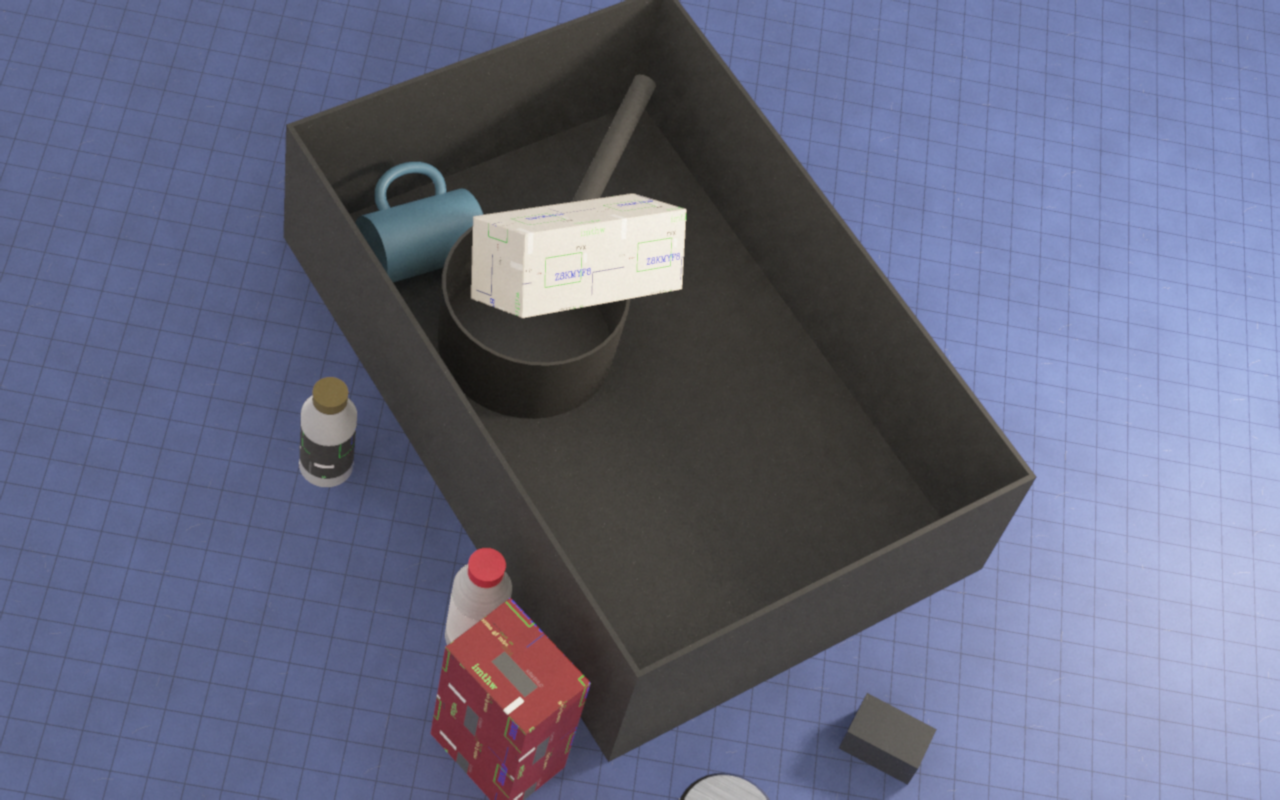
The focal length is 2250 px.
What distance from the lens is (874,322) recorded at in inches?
79.91

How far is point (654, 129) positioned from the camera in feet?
7.394

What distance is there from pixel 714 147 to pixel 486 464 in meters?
0.468

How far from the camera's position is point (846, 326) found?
6.817ft

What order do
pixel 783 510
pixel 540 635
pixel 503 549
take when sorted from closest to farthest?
pixel 540 635 → pixel 503 549 → pixel 783 510

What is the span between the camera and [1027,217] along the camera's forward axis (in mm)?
2269

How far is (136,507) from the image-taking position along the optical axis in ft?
6.403

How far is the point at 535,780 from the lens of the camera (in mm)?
1841

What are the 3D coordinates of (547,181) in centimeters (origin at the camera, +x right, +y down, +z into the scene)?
(-9.0, -21.4, 220.0)

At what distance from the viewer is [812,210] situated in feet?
6.721

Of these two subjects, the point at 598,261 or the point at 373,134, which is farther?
the point at 373,134

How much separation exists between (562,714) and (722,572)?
0.299 m

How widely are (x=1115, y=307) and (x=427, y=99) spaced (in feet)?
2.327

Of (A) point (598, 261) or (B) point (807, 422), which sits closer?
(A) point (598, 261)

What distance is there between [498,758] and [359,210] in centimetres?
61.0

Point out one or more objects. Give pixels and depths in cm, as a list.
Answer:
- bottle [327, 434]: 191.6 cm

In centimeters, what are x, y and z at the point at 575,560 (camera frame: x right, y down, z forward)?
(-5.7, 14.2, 198.4)

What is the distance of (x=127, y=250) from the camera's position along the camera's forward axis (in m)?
2.090
